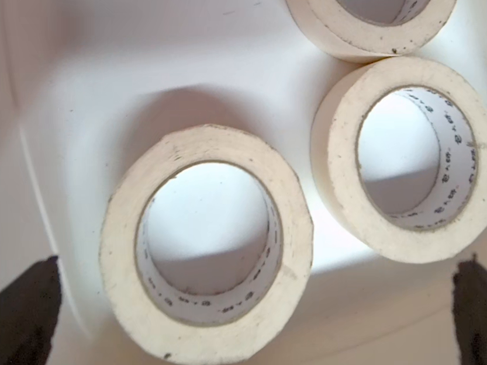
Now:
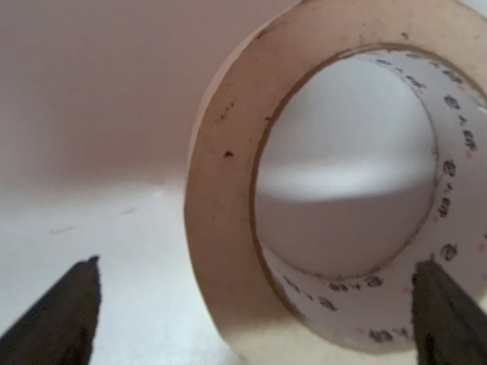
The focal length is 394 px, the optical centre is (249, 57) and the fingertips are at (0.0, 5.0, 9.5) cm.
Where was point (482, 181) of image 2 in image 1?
out of view
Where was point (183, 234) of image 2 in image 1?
[285, 8]
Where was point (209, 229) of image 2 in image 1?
out of view
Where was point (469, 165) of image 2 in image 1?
out of view
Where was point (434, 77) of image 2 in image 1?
out of view
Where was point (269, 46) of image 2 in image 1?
out of view
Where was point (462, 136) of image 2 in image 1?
out of view
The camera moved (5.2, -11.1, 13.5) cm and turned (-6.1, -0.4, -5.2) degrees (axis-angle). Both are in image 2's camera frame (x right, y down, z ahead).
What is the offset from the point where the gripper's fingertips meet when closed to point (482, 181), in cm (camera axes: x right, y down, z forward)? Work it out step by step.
Match in image 1: out of view, so can't triangulate
Depth by eye ≈ 12.7 cm
Right of the camera ≈ 7.5 cm
Down from the camera ≈ 3.8 cm
Offset = (right, down, depth) - fingertips = (7.5, 3.8, 12.7) - (0.0, 5.0, 9.5) = (7.5, -1.2, 3.2) cm
Is that point where the fingertips would close? no
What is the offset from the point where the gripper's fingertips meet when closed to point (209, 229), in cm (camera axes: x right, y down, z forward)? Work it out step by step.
Match in image 1: out of view, so can't triangulate
Depth by eye ≈ 10.0 cm
Right of the camera ≈ -1.0 cm
Down from the camera ≈ 4.1 cm
Offset = (right, down, depth) - fingertips = (-1.0, 4.1, 10.0) - (0.0, 5.0, 9.5) = (-1.0, -0.9, 0.5) cm
Is that point where the fingertips would close? maybe
